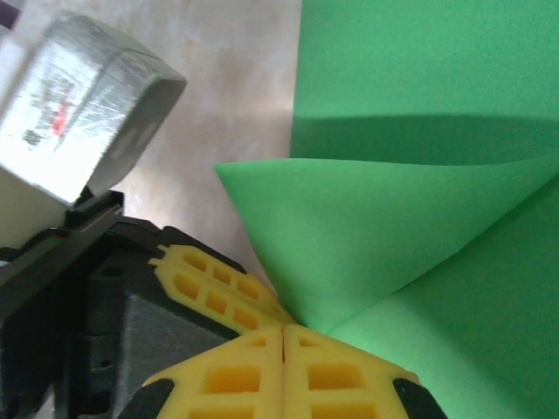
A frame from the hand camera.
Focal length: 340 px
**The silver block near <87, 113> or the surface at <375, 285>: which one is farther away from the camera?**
surface at <375, 285>

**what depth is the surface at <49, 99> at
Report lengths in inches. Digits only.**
3.2

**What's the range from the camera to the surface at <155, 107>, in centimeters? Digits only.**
9.7

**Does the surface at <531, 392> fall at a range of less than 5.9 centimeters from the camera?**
No.

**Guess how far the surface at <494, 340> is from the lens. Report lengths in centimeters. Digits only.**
8.9

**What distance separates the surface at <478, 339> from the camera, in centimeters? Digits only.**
9.1

